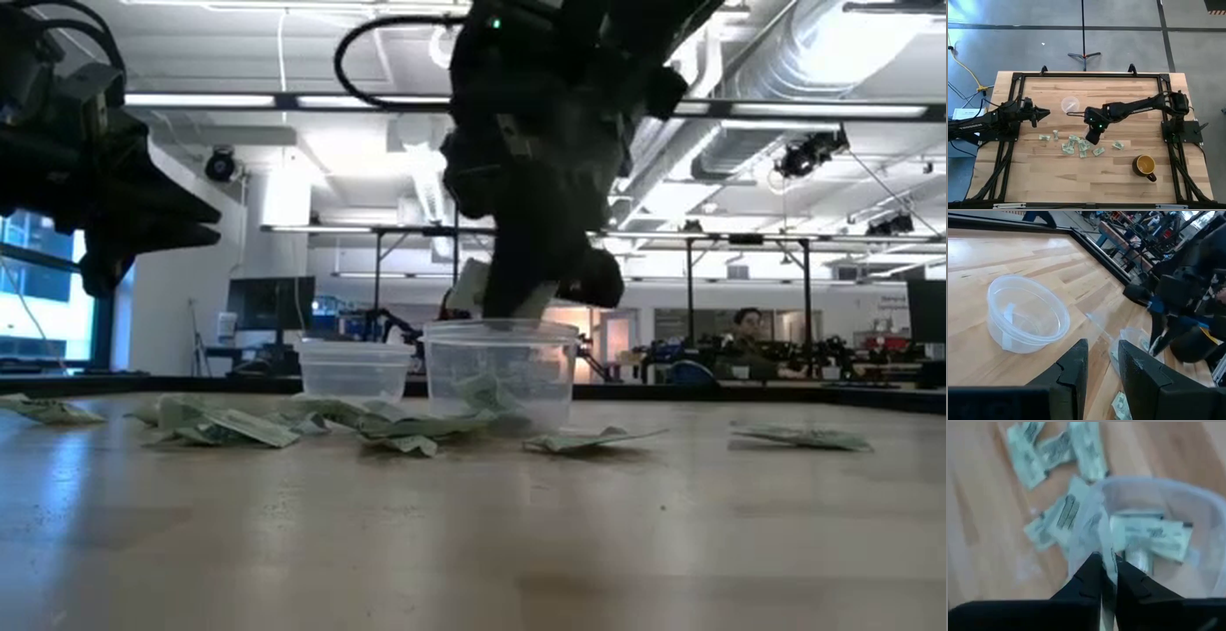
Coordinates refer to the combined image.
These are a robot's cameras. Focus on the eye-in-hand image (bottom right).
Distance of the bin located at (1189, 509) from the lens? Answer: Looks like 14.0 centimeters.
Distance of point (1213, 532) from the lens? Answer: Looks like 13.5 centimeters.
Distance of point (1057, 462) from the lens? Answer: Looks like 18.2 centimeters.
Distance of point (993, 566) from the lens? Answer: Looks like 24.1 centimeters.
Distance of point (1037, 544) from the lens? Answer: Looks like 20.4 centimeters.
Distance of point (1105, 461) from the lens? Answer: Looks like 16.5 centimeters.
